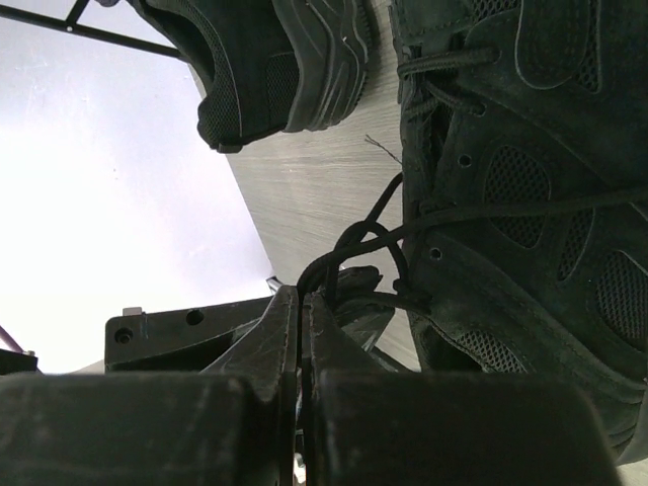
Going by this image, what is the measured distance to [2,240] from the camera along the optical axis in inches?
26.15

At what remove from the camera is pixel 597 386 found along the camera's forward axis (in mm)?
147

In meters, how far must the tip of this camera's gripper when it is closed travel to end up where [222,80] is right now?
0.155

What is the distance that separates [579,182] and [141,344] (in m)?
0.176

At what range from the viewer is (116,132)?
0.704 m

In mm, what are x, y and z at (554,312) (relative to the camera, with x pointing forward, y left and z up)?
(137, -72, -22)

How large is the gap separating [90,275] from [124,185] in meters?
0.164

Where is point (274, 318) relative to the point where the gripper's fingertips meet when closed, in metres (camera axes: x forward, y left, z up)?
(-0.042, 0.005, -0.001)

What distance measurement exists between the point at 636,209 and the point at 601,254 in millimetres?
15

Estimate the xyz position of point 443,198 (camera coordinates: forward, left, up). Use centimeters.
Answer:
(14.4, -3.9, 1.4)

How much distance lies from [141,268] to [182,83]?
0.327 meters

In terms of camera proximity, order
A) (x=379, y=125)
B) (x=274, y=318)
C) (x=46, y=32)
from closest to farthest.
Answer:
(x=274, y=318), (x=379, y=125), (x=46, y=32)

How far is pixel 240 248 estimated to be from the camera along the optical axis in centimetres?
83.1

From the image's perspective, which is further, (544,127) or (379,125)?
(379,125)

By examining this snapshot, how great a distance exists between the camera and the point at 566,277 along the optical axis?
0.135 metres

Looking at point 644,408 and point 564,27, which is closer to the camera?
point 564,27

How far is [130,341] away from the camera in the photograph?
0.190 metres

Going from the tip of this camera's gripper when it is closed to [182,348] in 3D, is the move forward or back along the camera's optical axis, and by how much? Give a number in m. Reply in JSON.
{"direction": "forward", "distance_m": 0.037}

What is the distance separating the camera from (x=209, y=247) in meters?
0.805

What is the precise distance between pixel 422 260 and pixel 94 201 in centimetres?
69.9

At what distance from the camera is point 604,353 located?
143 mm

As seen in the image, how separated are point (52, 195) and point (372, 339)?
0.688 meters

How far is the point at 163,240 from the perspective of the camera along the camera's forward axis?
76.7cm

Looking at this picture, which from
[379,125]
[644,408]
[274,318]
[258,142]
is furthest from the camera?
[258,142]

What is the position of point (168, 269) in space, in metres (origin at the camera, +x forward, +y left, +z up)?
(0.782, 0.282, -0.049)

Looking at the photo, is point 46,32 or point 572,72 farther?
point 46,32

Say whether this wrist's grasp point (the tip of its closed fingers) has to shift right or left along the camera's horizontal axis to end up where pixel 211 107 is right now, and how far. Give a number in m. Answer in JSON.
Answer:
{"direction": "left", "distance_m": 0.058}
